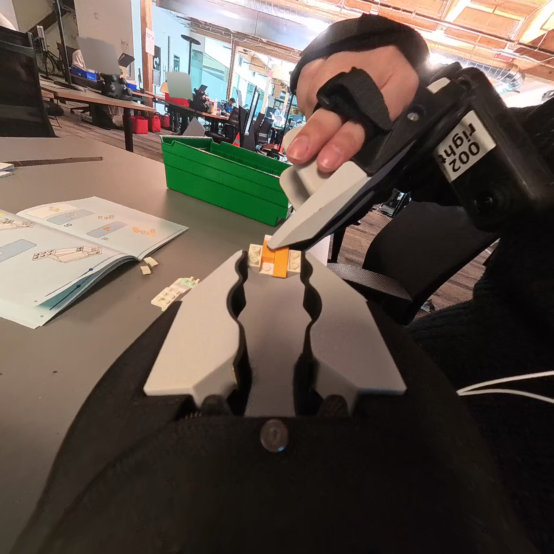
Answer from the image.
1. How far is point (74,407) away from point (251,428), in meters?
0.173 metres.
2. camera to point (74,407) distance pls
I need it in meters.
0.154 metres.
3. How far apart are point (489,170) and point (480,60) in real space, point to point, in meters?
6.402 metres.
